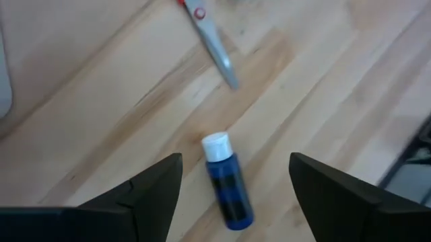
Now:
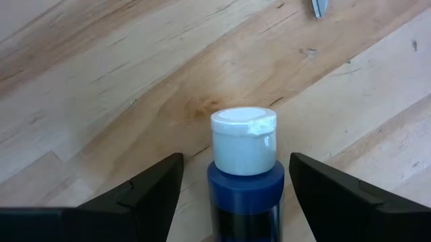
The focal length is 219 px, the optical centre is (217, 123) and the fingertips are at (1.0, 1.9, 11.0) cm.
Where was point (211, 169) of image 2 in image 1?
[206, 164]
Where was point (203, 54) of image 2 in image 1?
[190, 116]
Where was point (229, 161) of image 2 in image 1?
[214, 157]
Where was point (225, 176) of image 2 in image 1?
[213, 164]
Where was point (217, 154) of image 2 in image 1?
[208, 156]
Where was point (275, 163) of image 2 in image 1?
[233, 153]
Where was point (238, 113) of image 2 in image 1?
[212, 136]
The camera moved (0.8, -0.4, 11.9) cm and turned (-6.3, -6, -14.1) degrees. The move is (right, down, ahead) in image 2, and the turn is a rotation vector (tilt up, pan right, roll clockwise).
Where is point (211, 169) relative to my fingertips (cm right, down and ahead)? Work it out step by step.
Same point in image 1: (206, 164)
Lens distortion: small
With the camera's turn undone = (206, 164) rotated by (6.3, 6, 14.1) degrees = (222, 139)
Parallax in y = 139 − 169 = -30 px
Pixels from centre = 139 − 123 = 16 px
Depth = (focal length × move down − pixels from centre × move ahead) ÷ parallax = (219 × (-0.4) − 16 × 11.9) ÷ (-30) = (-87.6 − 190.4) ÷ (-30) = -278 ÷ (-30) = 9.3 cm
Right of the camera = (x − centre x) × depth ÷ focal length = (211 − 217) × 9.3 ÷ 219 = -0.3 cm
Down from the camera = (y − centre y) × depth ÷ focal length = (169 − 123) × 9.3 ÷ 219 = 2.0 cm
Offset = (right, down, depth) − fingertips = (-0.3, 2.0, 9.3) − (1.0, 1.9, 11.0) = (-1.3, 0.1, -1.7) cm
Between the fingers? yes
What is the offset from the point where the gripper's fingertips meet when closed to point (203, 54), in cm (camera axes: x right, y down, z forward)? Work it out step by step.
Same point in image 1: (190, 116)
Lens distortion: small, but the point shifts too little to triangulate reliably
Estimated depth ≈ 9.2 cm
Right of the camera = (x − centre x) × depth ÷ focal length = (203 − 217) × 9.2 ÷ 219 = -0.6 cm
Down from the camera = (y − centre y) × depth ÷ focal length = (54 − 123) × 9.2 ÷ 219 = -2.9 cm
Offset = (right, down, depth) − fingertips = (-0.6, -2.9, 9.2) − (1.0, 1.9, 11.0) = (-1.6, -4.8, -1.8) cm
Between the fingers? no
